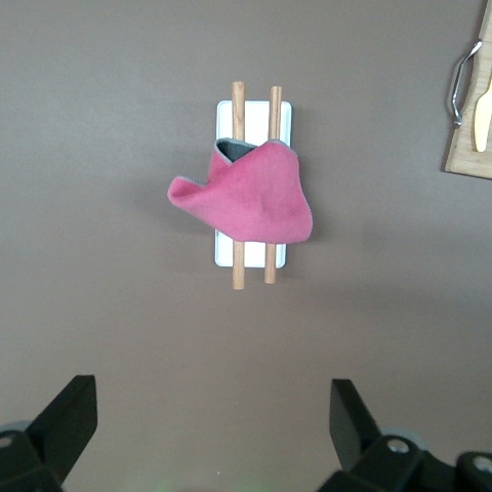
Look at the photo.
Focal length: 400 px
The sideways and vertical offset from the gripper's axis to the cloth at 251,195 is 2.3 centimeters right and 9.9 centimeters up.
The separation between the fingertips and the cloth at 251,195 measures 31.6 centimeters.
